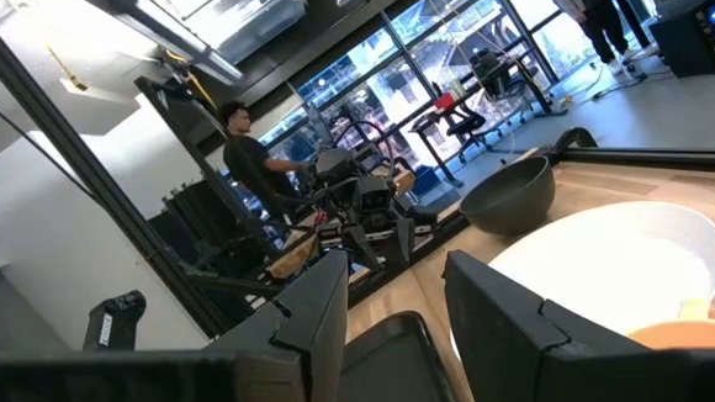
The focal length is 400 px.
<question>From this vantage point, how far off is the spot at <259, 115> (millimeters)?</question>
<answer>3920 millimeters.</answer>
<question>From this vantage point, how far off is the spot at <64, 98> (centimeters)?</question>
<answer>Maybe 296.8 centimeters.</answer>
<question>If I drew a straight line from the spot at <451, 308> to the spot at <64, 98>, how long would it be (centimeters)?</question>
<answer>Roughly 367.7 centimeters in a straight line.</answer>
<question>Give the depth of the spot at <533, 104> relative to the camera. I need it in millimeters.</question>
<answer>About 3940 millimeters.</answer>
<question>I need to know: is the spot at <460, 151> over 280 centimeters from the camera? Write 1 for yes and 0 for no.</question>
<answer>1</answer>
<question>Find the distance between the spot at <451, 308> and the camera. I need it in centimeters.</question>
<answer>The depth is 9.9 centimeters.</answer>
